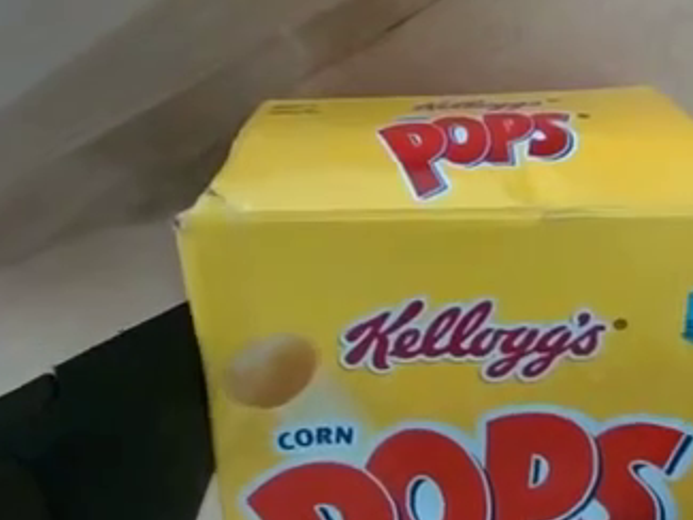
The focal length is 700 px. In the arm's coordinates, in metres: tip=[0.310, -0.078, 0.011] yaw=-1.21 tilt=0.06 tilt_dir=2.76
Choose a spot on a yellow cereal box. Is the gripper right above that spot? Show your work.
Yellow cereal box: at (480, 265)
Spot straight below the gripper: (494, 316)
Gap right in the image ~ -0.003 m
Gap up in the image ~ 0.024 m
Image right, in the arm's axes = (cos(yaw), sin(yaw)) = (cos(-1.21), sin(-1.21)) = (0.353, -0.936)
Image up, in the arm's axes = (-sin(yaw), cos(yaw)) = (0.936, 0.353)
Move = gap right * image right + gap up * image up = -0.003 * (0.353, -0.936) + 0.024 * (0.936, 0.353) = (0.021, 0.011) m
New position = tip + move = (0.310, -0.078) + (0.021, 0.011) = (0.331, -0.067) m
Length of the move = sqrt(0.021**2 + 0.011**2) = 0.024 m
Lined up (within 0.02 m)? 0.024 >= 0.02, so no
